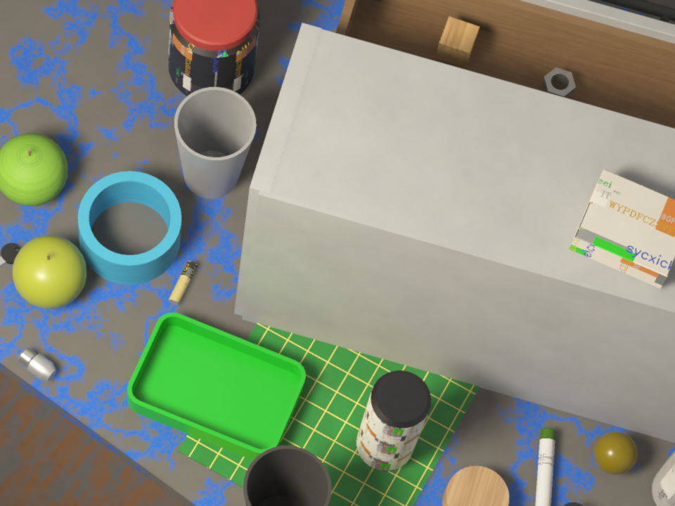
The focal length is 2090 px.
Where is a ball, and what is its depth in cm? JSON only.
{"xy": [615, 452], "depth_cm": 191.5}
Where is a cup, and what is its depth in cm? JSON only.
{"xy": [214, 135], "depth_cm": 201.2}
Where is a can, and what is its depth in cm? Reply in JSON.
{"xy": [393, 420], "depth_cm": 180.4}
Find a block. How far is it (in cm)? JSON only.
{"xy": [457, 42], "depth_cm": 185.3}
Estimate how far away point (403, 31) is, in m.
1.886
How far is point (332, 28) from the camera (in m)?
2.106
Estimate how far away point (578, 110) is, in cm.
177.3
